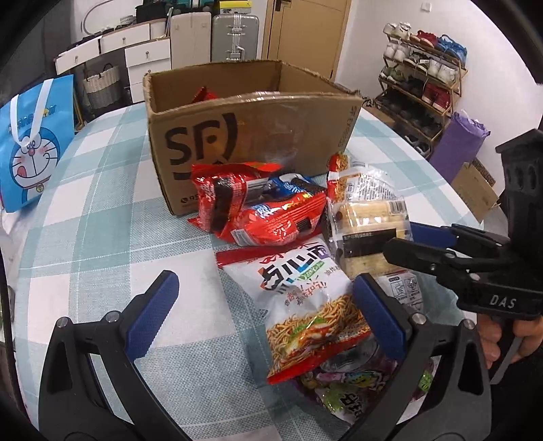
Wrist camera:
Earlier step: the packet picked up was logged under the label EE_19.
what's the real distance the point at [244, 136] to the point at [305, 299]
13.9 cm
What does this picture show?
A black gripper reaches over a pile of snack-like packets in front of an open cardboard box on a checked table.
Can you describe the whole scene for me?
A pile of shiny, colourful packets lies on a pale checked table in front of an open cardboard box, with a black gripper reaching in from the lower right. A hand is visible at the right edge, and a blue bag with a cartoon face is at the left. Behind the table are a shoe rack, suitcases, white drawers and a wooden door.
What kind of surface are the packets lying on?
They are lying on a table with a pale blue and white checked covering.
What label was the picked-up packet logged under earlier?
EE_19
